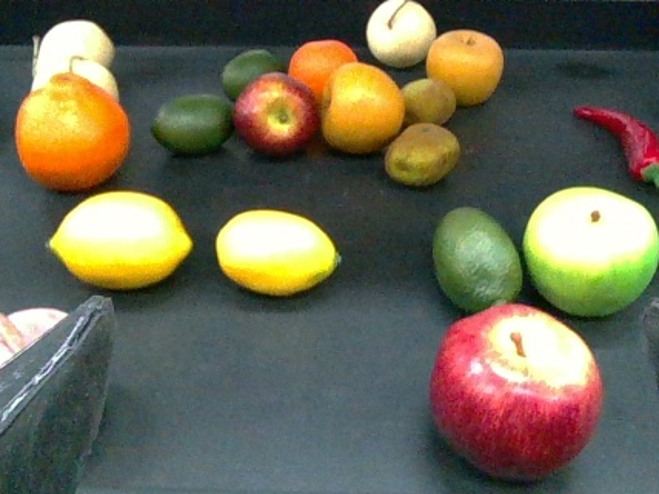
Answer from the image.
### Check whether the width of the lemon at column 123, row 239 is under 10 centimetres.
Yes

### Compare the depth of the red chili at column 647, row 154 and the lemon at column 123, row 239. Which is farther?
Ranking the red chili at column 647, row 154 and the lemon at column 123, row 239 by depth, the farther comes out as the red chili.

